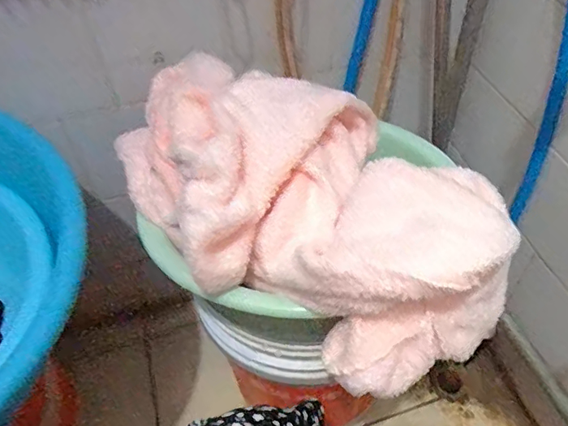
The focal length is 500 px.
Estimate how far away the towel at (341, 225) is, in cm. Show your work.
Edge pixels: (144, 114), (493, 332)
Physical size ≈ 38.3 cm
Apparent size = √((493 − 144)² + (332 − 114)²) = 411 px
Depth = focal length × physical size / apparent size = 500 × 38.3 / 411 = 46.6 cm
